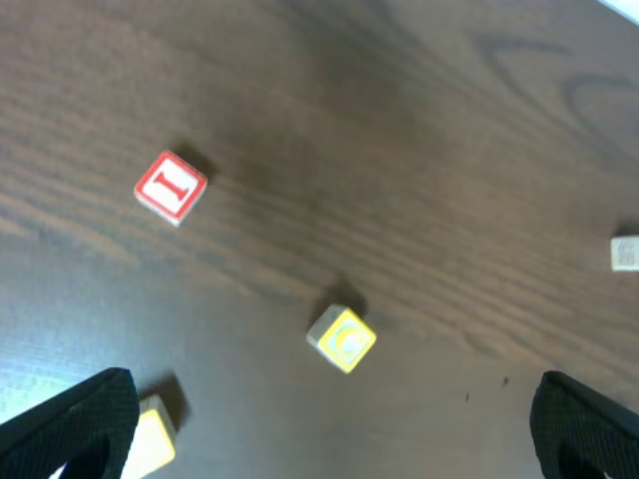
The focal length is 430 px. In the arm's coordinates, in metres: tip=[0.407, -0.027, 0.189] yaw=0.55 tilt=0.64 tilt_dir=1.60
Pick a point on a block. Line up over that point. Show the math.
Block: pixel (341, 334)
Going straight down, the gripper lands at: (223, 317)
Gap right in the picture ~ 0.070 m
Gap up in the picture ~ -0.010 m
Picture right, in the arm's axes = (cos(yaw), sin(yaw)) = (cos(0.55), sin(0.55)) = (0.853, 0.523)
Picture up, in the arm's axes = (-sin(yaw), cos(yaw)) = (-0.523, 0.853)
Move = gap right * picture right + gap up * picture up = 0.070 * (0.853, 0.523) + (-0.010) * (-0.523, 0.853) = (0.065, 0.028) m
Target = tip + move = (0.407, -0.027) + (0.065, 0.028) = (0.472, 0.001) m
Distance to move = sqrt(0.065**2 + 0.028**2) = 0.071 m
Lined up to begin with (within 0.02 m)? 0.071 >= 0.02, so no
